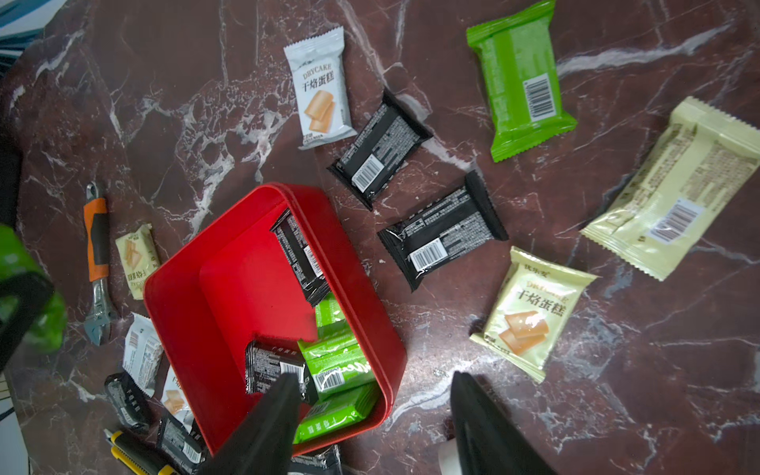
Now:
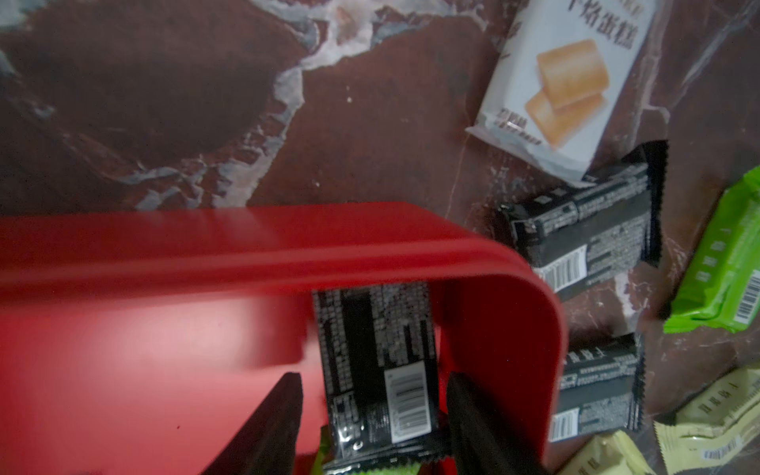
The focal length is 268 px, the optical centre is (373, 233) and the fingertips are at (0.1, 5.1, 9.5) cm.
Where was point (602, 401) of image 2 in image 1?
[455, 227]
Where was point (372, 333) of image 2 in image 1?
[293, 234]
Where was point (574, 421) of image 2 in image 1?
[441, 247]
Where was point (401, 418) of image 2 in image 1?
[315, 266]
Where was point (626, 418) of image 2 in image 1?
[486, 231]
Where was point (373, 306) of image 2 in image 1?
[288, 223]
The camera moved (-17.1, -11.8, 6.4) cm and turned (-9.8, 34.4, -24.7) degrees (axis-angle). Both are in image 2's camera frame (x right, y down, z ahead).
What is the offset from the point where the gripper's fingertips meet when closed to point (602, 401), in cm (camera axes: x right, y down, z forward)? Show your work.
In image 1: (455, 227)
Lens distortion: small
With the camera's turn undone = (455, 227) rotated by (9.8, -34.4, 24.7) degrees = (299, 181)
Disparity in x = 299 - 602 = -303 px
Pixels from centre = 299 - 373 = -74 px
Depth = (focal length · move right - pixels from centre · move ahead) / disparity = (268 · (-17.1) - (-74) · 6.4) / (-303) = (-4582.8 - (-473.6)) / (-303) = -4109.2 / (-303) = 13.6 cm
Right of the camera ≈ 11.7 cm
Down from the camera ≈ 8.0 cm
From the fingertips = (right, down, depth) - fingertips = (11.7, 8.0, 13.6) - (0.1, 5.1, 9.5) = (11.6, 2.9, 4.1) cm
Between the fingers? no
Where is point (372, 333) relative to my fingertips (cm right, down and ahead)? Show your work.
In image 1: (293, 234)
Lens distortion: small
With the camera's turn undone = (293, 234) rotated by (9.8, -34.4, 24.7) degrees = (67, 75)
Disparity in x = 67 - 372 = -305 px
Pixels from centre = 67 - 373 = -306 px
Depth = (focal length · move right - pixels from centre · move ahead) / disparity = (268 · (-17.1) - (-306) · 6.4) / (-305) = (-4582.8 - (-1958.4)) / (-305) = -2624.4 / (-305) = 8.6 cm
Right of the camera ≈ 0.0 cm
Down from the camera ≈ 3.0 cm
From the fingertips = (right, down, depth) - fingertips = (0.0, 3.0, 8.6) - (0.1, 5.1, 9.5) = (-0.1, -2.1, -0.9) cm
Between the fingers? no
